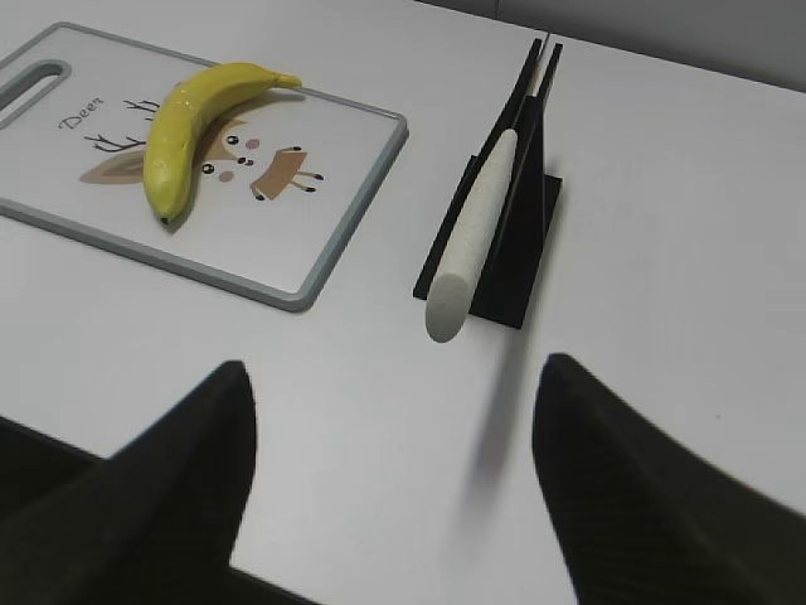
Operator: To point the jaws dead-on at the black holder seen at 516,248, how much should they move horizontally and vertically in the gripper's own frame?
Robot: right: 9.1 centimetres, down: 9.3 centimetres
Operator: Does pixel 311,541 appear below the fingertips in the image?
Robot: yes
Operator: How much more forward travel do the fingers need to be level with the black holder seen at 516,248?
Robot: 31.7 centimetres
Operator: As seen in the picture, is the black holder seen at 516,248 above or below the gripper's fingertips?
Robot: above
